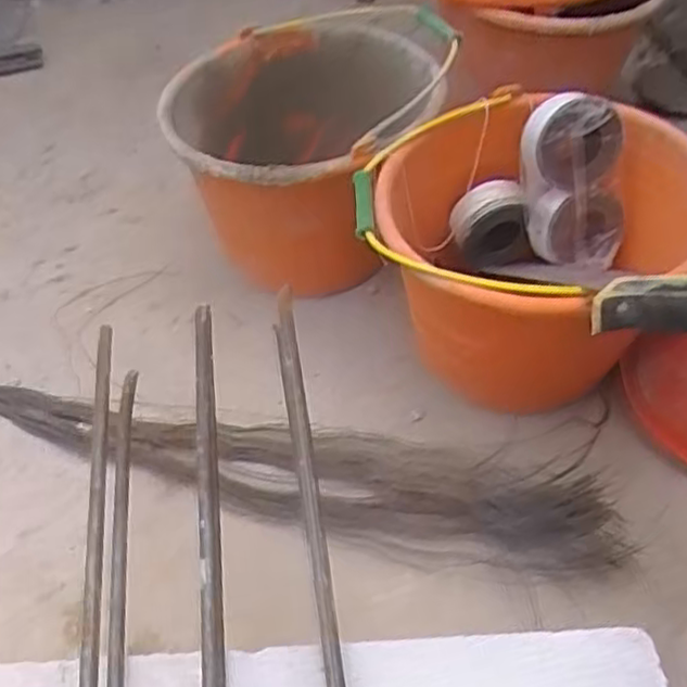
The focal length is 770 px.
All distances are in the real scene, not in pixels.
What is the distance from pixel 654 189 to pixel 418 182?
0.229m

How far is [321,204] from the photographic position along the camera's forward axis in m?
0.847

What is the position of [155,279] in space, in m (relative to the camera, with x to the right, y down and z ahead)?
(-0.250, -0.085, 1.018)

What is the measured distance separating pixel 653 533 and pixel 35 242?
3.110 ft

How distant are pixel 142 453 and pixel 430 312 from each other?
13.44 inches

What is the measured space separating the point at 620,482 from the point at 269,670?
0.450 metres

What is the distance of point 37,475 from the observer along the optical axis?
0.817m

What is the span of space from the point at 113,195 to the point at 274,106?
311mm

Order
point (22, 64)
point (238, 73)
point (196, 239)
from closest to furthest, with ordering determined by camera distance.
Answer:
point (238, 73) → point (196, 239) → point (22, 64)

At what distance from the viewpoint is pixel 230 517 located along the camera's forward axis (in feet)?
2.514

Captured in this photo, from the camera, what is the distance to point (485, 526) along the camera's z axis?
745mm

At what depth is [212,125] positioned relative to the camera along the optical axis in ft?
3.259

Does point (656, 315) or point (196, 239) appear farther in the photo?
point (196, 239)

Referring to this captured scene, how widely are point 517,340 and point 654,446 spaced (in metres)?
0.194

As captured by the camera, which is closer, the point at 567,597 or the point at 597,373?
the point at 567,597

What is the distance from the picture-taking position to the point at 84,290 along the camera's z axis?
3.436 ft

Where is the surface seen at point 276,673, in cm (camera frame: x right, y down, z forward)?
(-4.1, 20.0, 45.2)

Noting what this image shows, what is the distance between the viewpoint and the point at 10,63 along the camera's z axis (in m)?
1.450

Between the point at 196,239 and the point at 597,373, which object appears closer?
the point at 597,373

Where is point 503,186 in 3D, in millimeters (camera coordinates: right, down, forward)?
(168, -166, 850)

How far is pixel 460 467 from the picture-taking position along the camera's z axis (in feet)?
2.598

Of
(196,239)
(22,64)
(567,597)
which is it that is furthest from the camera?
(22,64)

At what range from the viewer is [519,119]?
835mm
